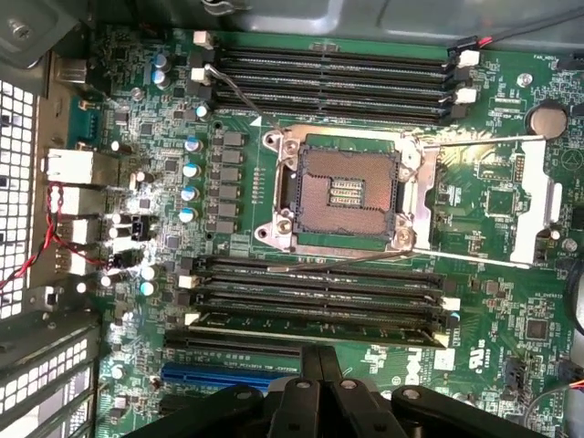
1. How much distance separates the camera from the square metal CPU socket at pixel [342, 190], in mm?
214 millimeters
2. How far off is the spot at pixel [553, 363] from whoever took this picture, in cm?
21.3 centimeters
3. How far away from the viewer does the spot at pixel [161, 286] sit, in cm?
21.9 centimeters
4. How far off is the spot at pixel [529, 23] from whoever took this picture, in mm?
184 millimeters
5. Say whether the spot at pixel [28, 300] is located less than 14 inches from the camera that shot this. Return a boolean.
true
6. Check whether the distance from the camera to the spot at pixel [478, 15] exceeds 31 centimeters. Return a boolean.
false
